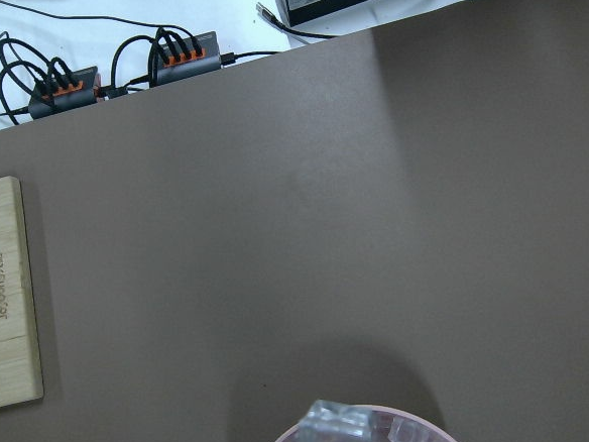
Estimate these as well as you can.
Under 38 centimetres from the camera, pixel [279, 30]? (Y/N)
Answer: N.
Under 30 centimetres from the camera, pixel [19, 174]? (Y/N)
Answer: N.
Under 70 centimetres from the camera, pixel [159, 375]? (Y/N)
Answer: Y.
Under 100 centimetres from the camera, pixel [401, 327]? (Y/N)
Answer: Y.
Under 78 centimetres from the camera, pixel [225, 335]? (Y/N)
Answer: Y.
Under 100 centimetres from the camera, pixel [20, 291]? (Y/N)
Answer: Y.
